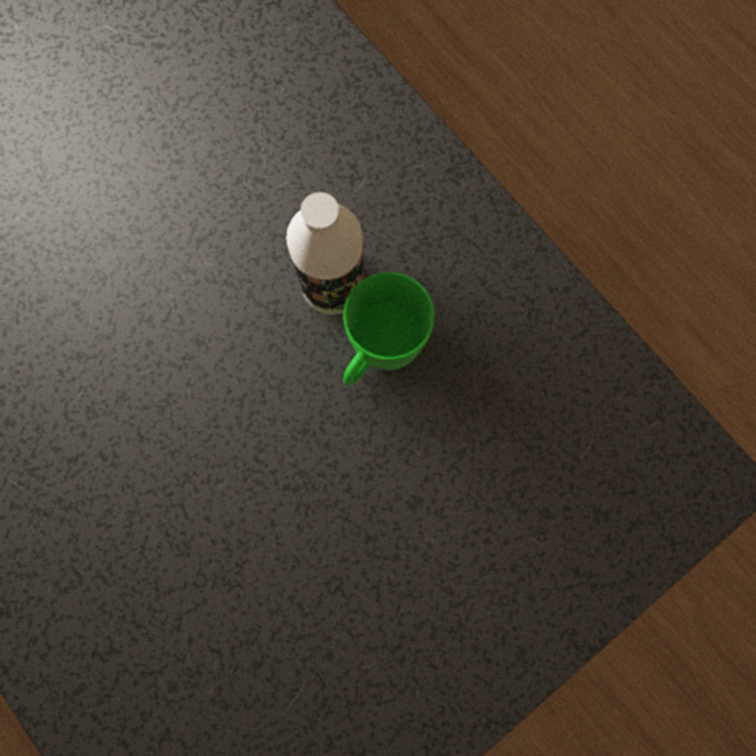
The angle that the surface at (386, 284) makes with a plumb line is 4 degrees.
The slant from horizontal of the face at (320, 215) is 0 degrees.
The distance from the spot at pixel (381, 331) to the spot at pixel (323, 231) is 18cm.
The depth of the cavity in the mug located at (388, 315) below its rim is 7cm.
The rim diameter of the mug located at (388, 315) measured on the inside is 8cm.
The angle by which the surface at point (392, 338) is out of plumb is 90 degrees.
